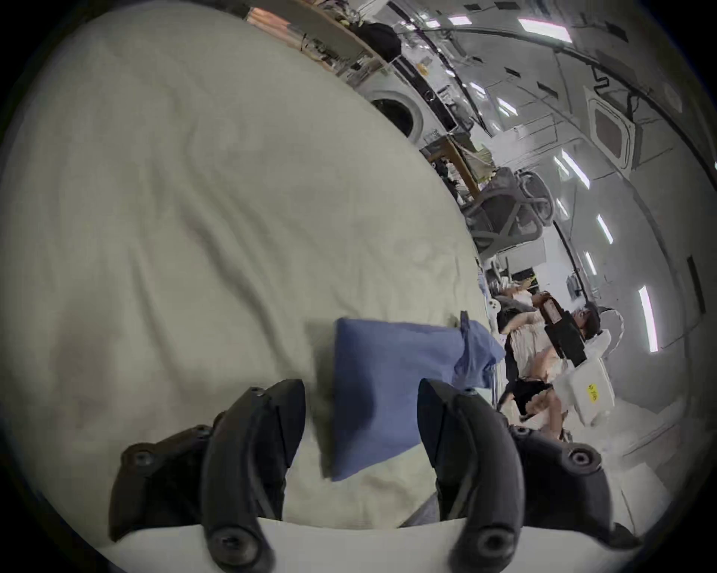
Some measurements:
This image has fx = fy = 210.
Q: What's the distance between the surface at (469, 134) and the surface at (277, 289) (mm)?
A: My estimate is 2732 mm.
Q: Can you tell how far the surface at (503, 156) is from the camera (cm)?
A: The surface at (503, 156) sits about 452 cm away.
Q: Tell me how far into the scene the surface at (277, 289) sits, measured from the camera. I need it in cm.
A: 14 cm.
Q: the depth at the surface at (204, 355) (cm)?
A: It's about 9 cm away.
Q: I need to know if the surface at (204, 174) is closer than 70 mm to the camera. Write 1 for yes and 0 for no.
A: 0
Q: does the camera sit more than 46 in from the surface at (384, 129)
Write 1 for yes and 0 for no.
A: 0
